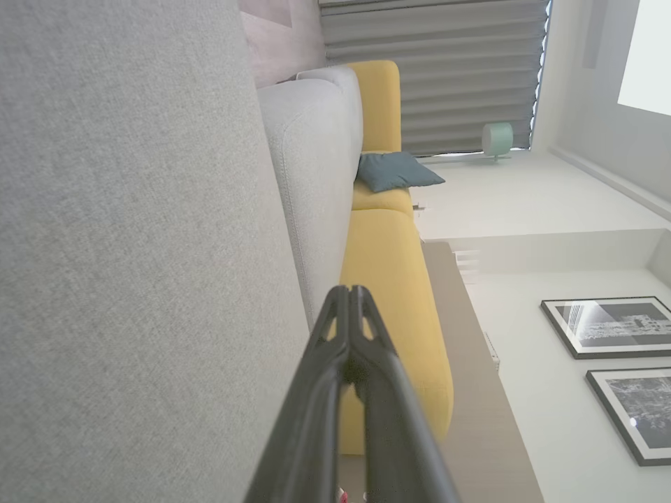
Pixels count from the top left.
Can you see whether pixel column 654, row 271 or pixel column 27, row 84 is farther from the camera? pixel column 654, row 271
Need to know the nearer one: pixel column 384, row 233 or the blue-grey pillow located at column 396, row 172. pixel column 384, row 233
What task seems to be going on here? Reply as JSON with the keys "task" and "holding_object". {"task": "unclear, perhaps moving around a living area", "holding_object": false}
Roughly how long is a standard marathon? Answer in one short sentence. A marathon is about 42.2 kilometres long.
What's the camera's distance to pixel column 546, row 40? around 313 cm
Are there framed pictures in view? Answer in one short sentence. Yes, there are framed pictures on the right.
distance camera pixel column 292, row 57 around 209 cm
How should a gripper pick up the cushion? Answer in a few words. Pinch a corner and lift gently.
